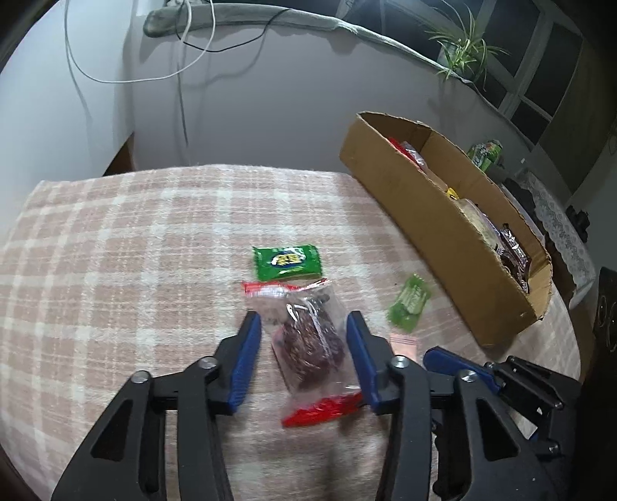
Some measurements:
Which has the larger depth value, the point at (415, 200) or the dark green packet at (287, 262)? The point at (415, 200).
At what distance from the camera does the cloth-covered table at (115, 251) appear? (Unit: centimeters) ~12.6 cm.
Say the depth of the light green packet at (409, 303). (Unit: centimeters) ~15.7 cm.
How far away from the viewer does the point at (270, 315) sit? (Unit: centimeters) ~11.3 cm.
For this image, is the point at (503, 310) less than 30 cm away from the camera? Yes.
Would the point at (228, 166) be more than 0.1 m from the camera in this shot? Yes.
